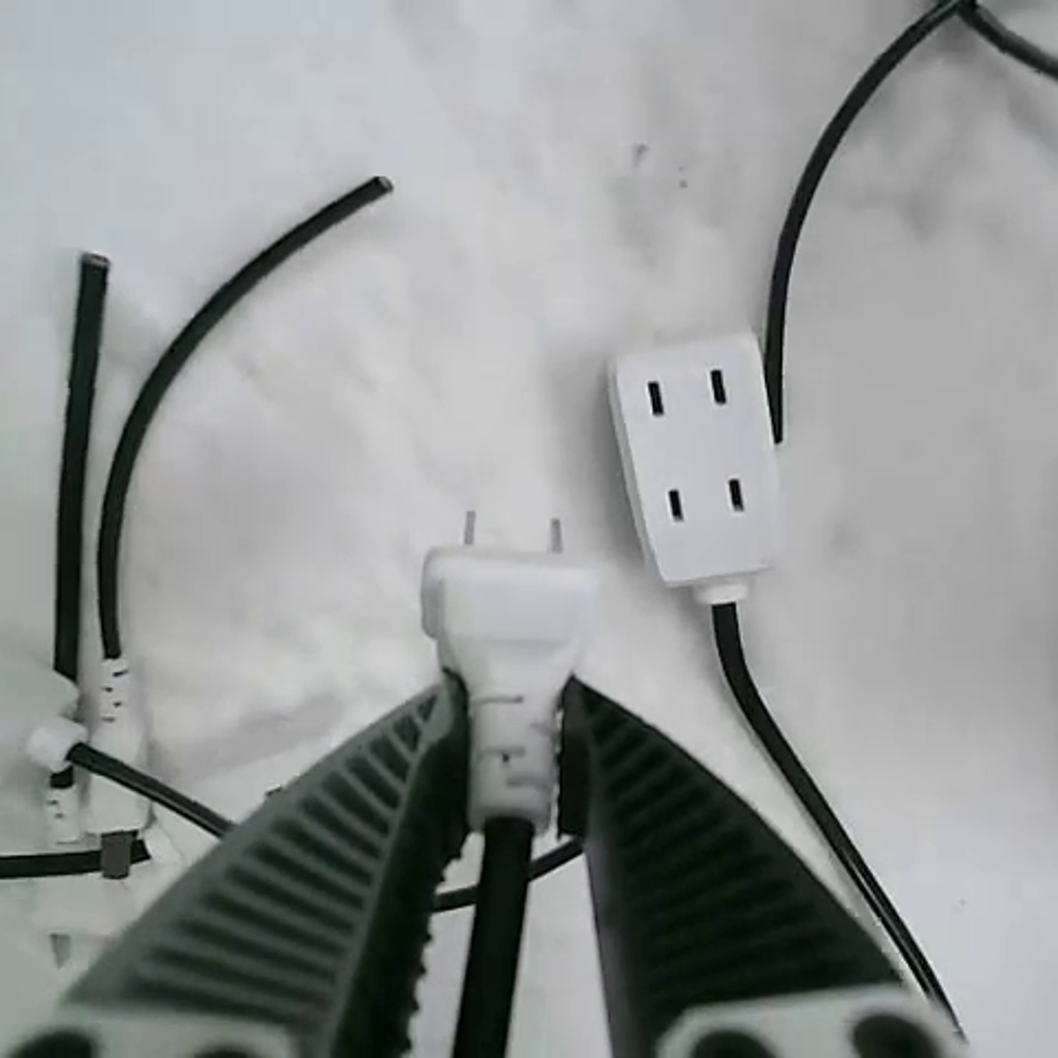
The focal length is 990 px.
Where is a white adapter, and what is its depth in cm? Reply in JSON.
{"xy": [686, 402], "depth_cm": 20.8}
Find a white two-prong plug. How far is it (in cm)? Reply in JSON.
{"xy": [510, 616], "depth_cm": 12.7}
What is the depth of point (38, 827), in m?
0.251
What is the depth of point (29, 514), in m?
0.226
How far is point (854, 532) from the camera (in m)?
0.226
